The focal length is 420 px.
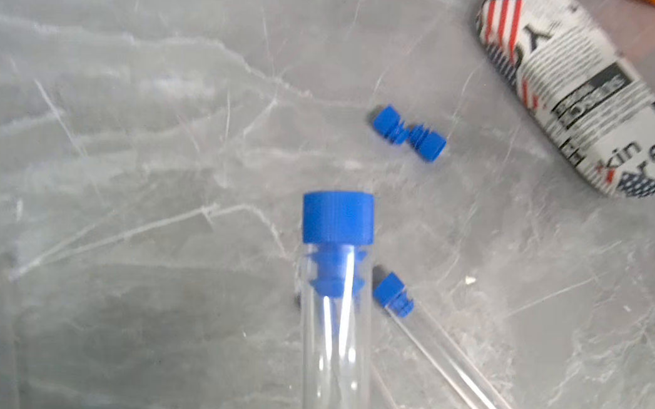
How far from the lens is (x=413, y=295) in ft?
0.734

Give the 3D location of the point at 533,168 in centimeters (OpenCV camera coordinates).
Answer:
(13.2, -2.1, 26.8)

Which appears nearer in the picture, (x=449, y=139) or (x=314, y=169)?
(x=314, y=169)

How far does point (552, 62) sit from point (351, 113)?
12.8 cm

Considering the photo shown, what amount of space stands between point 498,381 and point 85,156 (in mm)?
244

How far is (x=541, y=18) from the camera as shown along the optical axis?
27.1cm

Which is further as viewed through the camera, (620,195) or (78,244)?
(620,195)

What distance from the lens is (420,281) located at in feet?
0.746

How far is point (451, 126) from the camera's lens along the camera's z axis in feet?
0.890

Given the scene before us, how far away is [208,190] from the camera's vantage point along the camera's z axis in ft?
0.758

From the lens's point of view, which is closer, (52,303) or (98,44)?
(52,303)

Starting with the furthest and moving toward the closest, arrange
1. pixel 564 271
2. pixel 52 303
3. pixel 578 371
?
1. pixel 564 271
2. pixel 578 371
3. pixel 52 303

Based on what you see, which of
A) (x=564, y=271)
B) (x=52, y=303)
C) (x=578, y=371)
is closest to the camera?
(x=52, y=303)

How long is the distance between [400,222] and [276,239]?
71mm

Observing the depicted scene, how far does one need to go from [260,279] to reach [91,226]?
87 millimetres

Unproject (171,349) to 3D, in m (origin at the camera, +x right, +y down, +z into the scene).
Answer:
(-0.073, 0.065, 0.196)

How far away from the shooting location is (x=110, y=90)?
0.246 meters

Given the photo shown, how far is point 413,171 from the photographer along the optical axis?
10.01 inches

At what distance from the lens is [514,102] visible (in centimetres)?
28.7

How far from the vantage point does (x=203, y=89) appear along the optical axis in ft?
0.837

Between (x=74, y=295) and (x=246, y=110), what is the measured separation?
128mm

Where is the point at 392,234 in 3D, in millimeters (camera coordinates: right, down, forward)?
(37, 16, 236)
